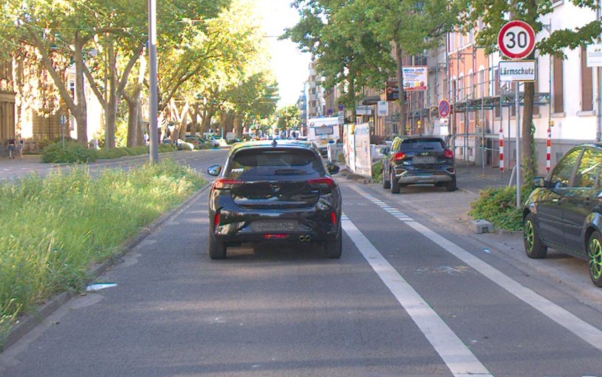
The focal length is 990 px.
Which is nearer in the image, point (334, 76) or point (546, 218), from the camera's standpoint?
point (546, 218)

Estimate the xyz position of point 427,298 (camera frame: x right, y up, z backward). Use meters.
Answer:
(1.21, -1.00, -9.64)

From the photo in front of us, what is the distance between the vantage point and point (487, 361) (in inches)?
273

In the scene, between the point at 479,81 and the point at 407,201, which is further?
the point at 479,81

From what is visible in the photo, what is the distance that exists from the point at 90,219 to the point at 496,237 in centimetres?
614

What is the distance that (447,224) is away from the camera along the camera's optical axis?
18131 millimetres

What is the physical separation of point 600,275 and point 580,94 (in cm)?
1879

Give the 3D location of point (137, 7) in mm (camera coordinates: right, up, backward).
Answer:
(-10606, 11182, -63986)

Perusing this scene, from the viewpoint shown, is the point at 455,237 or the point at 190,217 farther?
the point at 190,217

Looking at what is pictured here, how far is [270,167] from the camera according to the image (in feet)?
39.3

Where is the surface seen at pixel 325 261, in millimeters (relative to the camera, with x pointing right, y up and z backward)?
(301, -852, -12348)

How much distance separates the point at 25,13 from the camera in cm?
6577

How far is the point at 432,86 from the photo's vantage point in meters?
55.3

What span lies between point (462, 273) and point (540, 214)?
1.62 m

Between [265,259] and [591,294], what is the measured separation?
422 centimetres

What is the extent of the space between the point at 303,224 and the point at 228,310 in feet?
10.1

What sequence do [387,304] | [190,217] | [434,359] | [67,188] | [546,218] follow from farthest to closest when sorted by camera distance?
1. [190,217]
2. [67,188]
3. [546,218]
4. [387,304]
5. [434,359]

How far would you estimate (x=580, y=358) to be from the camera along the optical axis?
7049 millimetres

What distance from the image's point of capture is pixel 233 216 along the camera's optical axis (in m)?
11.9

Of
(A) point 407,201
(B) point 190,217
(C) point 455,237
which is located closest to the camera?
(C) point 455,237

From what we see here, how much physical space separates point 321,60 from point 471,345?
149 feet

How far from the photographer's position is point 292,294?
9768 millimetres

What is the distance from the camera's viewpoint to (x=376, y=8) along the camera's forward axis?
3116 centimetres
